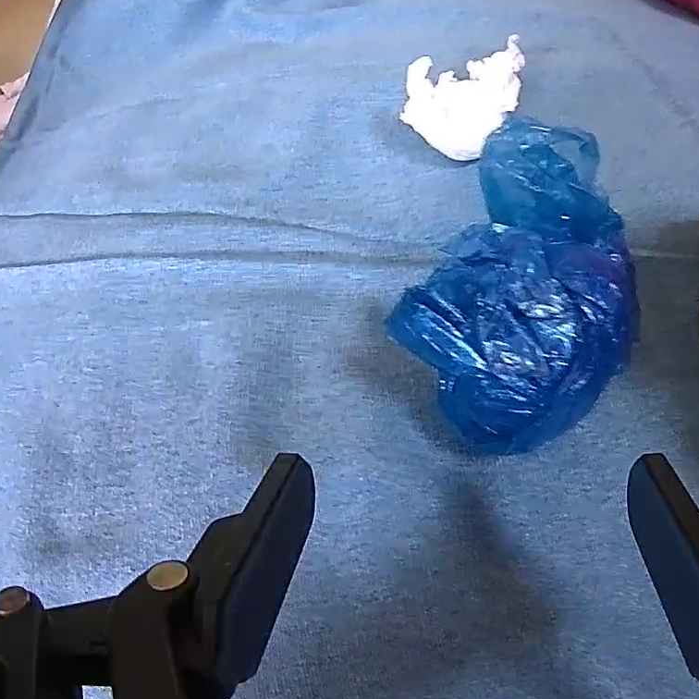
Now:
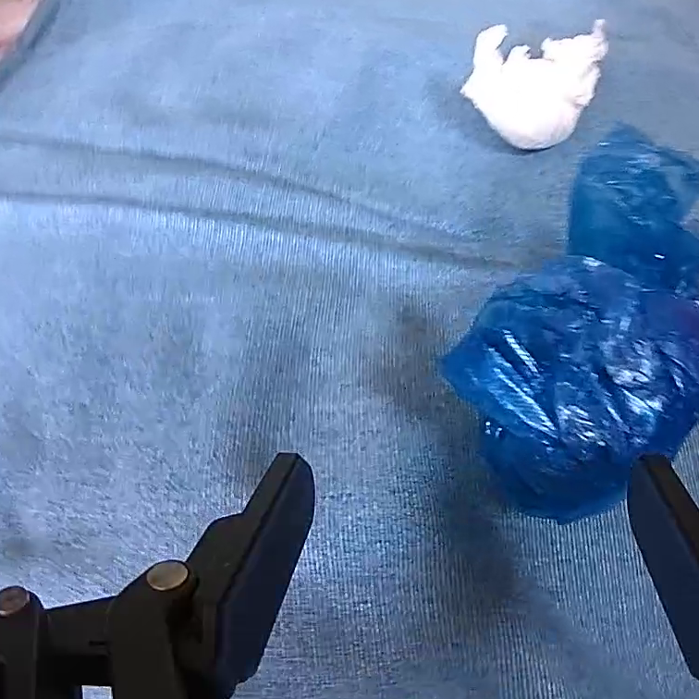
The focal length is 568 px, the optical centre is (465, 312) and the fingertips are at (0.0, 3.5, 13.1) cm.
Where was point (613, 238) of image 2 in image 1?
[523, 208]
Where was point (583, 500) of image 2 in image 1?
[523, 427]
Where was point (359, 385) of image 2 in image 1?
[336, 372]
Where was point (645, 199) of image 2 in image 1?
[540, 170]
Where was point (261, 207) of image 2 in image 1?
[239, 244]
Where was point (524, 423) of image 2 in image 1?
[460, 363]
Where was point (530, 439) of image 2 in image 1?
[467, 377]
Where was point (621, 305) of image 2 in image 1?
[527, 255]
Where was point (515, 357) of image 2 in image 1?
[442, 308]
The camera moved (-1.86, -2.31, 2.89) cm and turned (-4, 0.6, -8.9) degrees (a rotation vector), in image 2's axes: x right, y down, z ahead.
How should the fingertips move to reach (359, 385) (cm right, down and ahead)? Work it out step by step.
Match in image 1: (336, 372)
Lens distortion: small
With the camera's turn undone = (336, 372) rotated by (4, -0.6, 8.9) degrees = (326, 311)
Parallax in y = 311 - 385 = -74 px
Pixels from centre = 311 - 312 = -1 px
Depth = (focal length * move down - pixels from centre * move ahead) / parallax = (568 * (-2.31) - (-1) * 2.89) / (-74) = (-1312.08 - (-2.89)) / (-74) = -1309.19 / (-74) = 17.7 cm
Right of the camera = (x - centre x) * depth / focal length = (359 - 465) * 17.7 / 568 = -3.3 cm
Down from the camera = (y - centre y) * depth / focal length = (385 - 312) * 17.7 / 568 = 2.3 cm
Offset = (right, down, depth) - fingertips = (-3.3, 2.3, 17.7) - (0.0, 3.5, 13.1) = (-3.3, -1.2, 4.6) cm
Is that point where the fingertips would close? no
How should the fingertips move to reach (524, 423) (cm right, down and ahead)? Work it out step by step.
Match in image 1: (460, 363)
Lens distortion: small
With the camera's turn undone = (460, 363) rotated by (4, -0.6, 8.9) degrees = (449, 322)
Parallax in y = 322 - 423 = -101 px
Pixels from centre = 322 - 312 = 10 px
Depth = (focal length * move down - pixels from centre * move ahead) / parallax = (568 * (-2.31) - 10 * 2.89) / (-101) = (-1312.08 - 28.9) / (-101) = -1340.98 / (-101) = 13.3 cm
Right of the camera = (x - centre x) * depth / focal length = (524 - 465) * 13.3 / 568 = 1.4 cm
Down from the camera = (y - centre y) * depth / focal length = (423 - 312) * 13.3 / 568 = 2.6 cm
Offset = (right, down, depth) - fingertips = (1.4, 2.6, 13.3) - (0.0, 3.5, 13.1) = (1.4, -0.9, 0.2) cm
Is that point where the fingertips would close? yes
